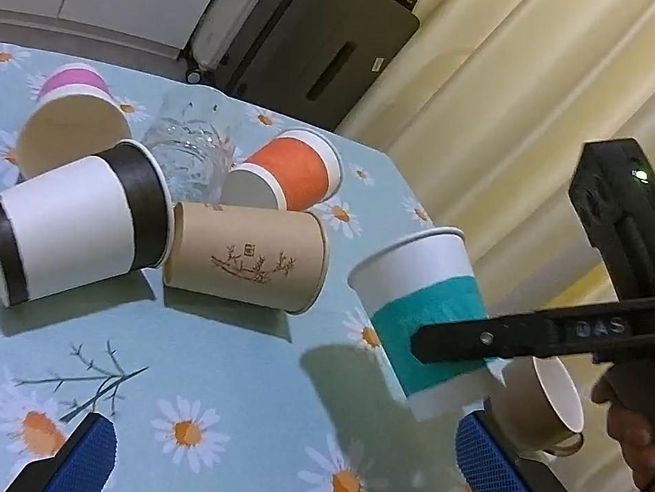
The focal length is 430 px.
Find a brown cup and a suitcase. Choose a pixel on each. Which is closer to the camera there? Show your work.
Brown cup: at (265, 258), depth ≈ 24.3 cm
Suitcase: at (322, 32), depth ≈ 100.7 cm
Depths: 24.3 < 100.7
Closer: brown cup
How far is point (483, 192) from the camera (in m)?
0.969
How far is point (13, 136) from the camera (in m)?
0.250
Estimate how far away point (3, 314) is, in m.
0.184
